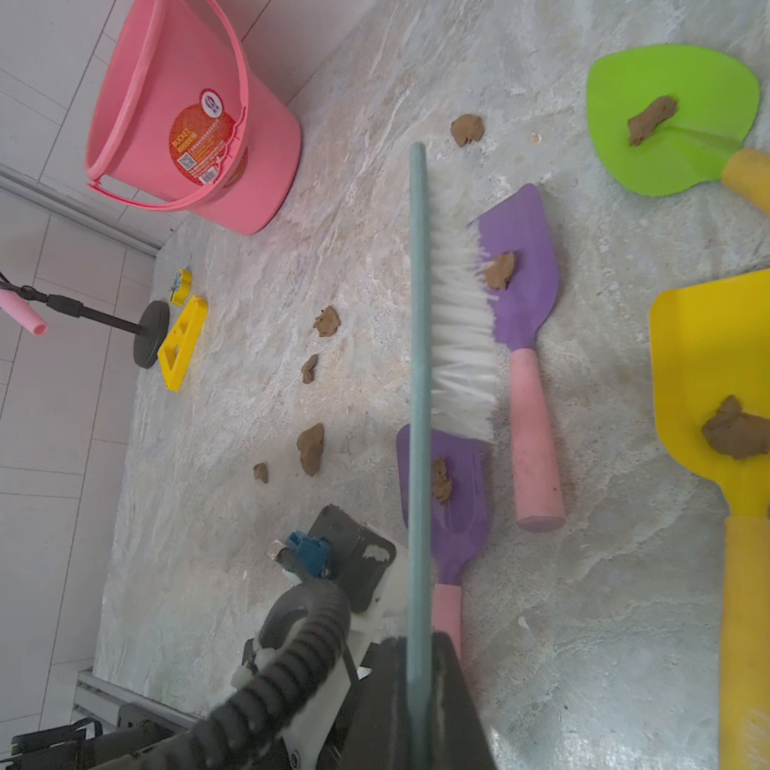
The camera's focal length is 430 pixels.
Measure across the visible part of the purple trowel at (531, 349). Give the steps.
True size ≈ 20.2 cm
Edge pixels: (511, 196), (555, 529)
Apparent size = sqrt((555 - 511)^2 + (529 - 196)^2) = 336 px
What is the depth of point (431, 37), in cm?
41.1
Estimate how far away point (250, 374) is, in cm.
51.1
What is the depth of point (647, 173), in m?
0.249
